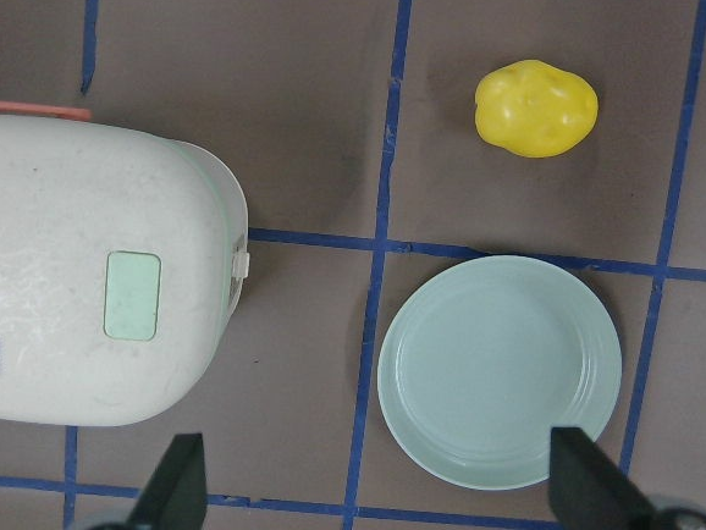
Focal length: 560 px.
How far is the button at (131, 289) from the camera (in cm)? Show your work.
Actual span: about 4.4 cm
Endpoints: (129, 338), (134, 253)
Span in pixels = sqrt((134 - 129)^2 + (338 - 253)^2) = 85 px
Depth = focal length * actual span / span in pixels = 560 * 4.4 / 85 = 29.0 cm
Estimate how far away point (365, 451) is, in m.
0.49
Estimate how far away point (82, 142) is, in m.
0.28
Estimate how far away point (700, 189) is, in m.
0.46
